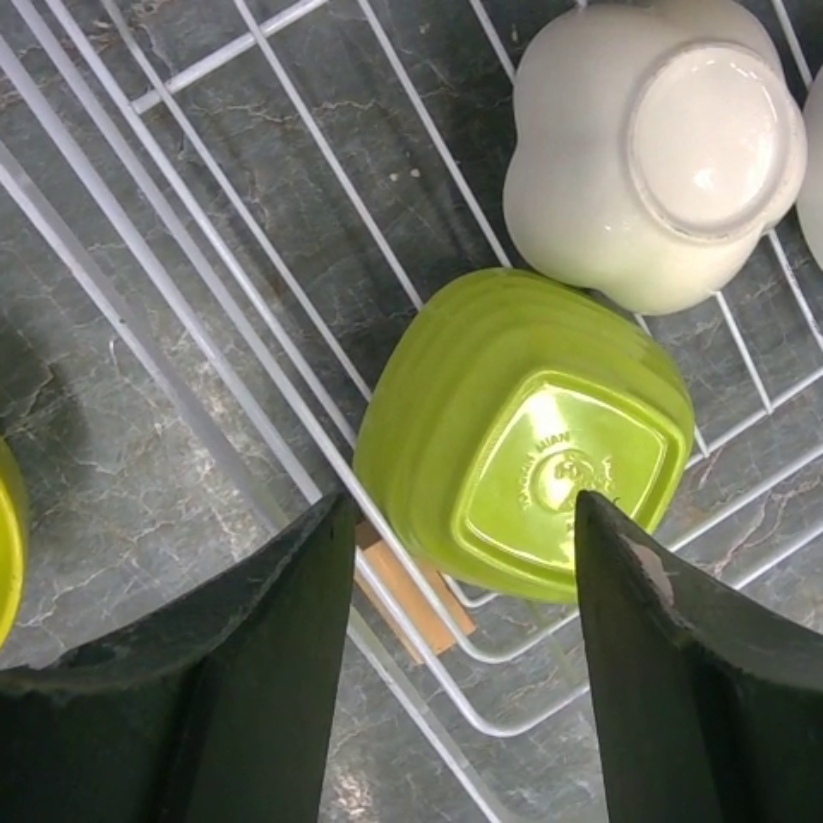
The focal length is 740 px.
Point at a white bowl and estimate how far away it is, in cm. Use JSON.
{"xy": [654, 179], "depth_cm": 19.7}
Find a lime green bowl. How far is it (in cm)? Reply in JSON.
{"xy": [532, 403], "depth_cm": 19.6}
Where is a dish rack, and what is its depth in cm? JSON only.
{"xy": [124, 112], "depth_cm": 22.5}
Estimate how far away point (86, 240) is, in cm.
23.1
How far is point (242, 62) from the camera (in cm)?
22.9
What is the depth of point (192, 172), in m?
0.233
